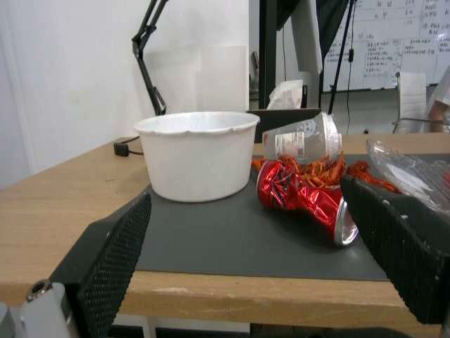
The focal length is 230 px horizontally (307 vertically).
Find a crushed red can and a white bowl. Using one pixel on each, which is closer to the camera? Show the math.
Crushed red can: pixel (304, 200), depth ~ 25.6 cm
White bowl: pixel (197, 160), depth ~ 33.6 cm
Depths: 25.6 < 33.6
Closer: crushed red can
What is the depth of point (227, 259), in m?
0.244
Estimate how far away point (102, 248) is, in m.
0.078
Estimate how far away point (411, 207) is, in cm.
8.2
